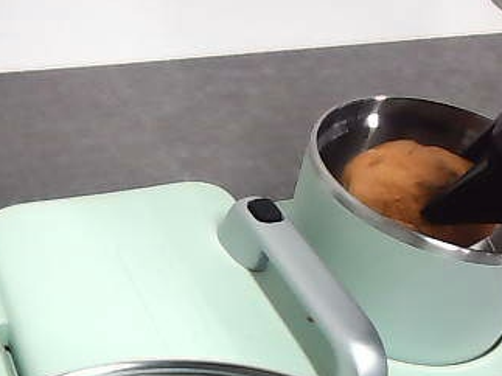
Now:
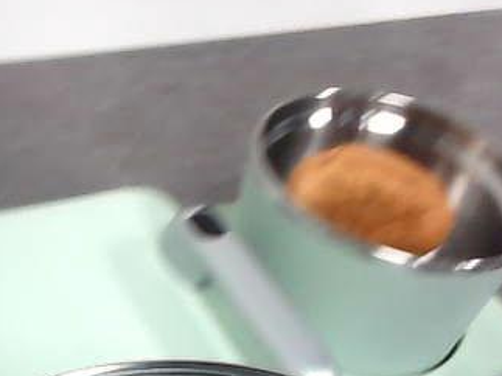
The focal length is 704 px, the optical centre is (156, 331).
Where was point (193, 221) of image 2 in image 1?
[251, 209]
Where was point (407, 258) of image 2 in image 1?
[455, 250]
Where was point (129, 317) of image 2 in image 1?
[191, 292]
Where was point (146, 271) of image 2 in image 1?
[208, 252]
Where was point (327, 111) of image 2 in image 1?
[379, 114]
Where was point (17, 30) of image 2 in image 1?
[90, 36]
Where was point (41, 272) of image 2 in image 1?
[112, 249]
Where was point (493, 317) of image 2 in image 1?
out of view
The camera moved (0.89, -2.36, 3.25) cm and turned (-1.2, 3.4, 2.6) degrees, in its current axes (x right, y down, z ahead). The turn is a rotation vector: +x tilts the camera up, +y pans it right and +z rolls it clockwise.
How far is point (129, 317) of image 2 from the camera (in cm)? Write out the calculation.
In image 1: (191, 292)
Lens distortion: small
With the camera's turn undone = (191, 292) rotated by (1.2, -3.4, -2.6) degrees = (147, 277)
Shift in y = 277 - 317 = -40 px
Pixels from centre = 277 - 331 = -54 px
Depth = (focal length · move down - pixels from centre · move ahead) / shift = (704 · (-2.36) - (-54) · 3.25) / (-40) = (-1661.44 - (-175.5)) / (-40) = -1485.94 / (-40) = 37.1 cm
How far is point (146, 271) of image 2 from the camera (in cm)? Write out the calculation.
In image 1: (208, 252)
Lens distortion: small
With the camera's turn undone = (208, 252) rotated by (1.2, -3.4, -2.6) degrees = (162, 236)
Shift in y = 236 - 271 = -35 px
Pixels from centre = 236 - 331 = -95 px
Depth = (focal length · move down - pixels from centre · move ahead) / shift = (704 · (-2.36) - (-95) · 3.25) / (-35) = (-1661.44 - (-308.75)) / (-35) = -1352.69 / (-35) = 38.6 cm
